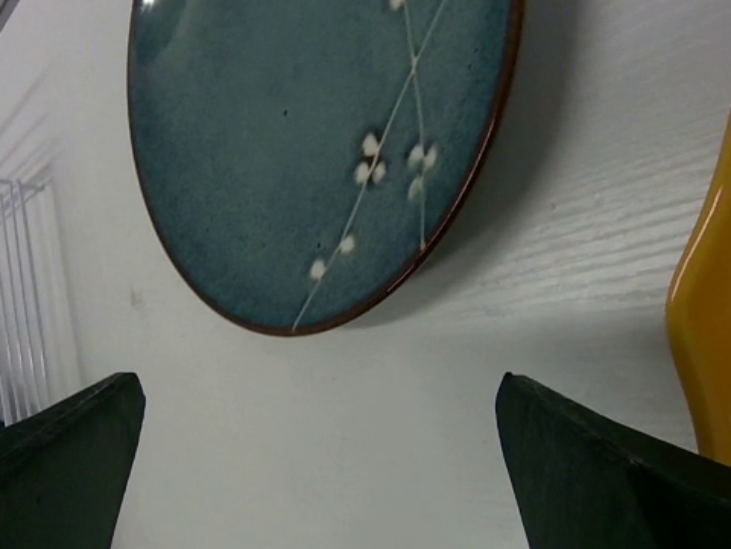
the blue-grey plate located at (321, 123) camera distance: 231 mm
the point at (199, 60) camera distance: 276 mm
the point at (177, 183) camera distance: 281 mm
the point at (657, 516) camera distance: 79 mm
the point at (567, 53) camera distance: 176 mm
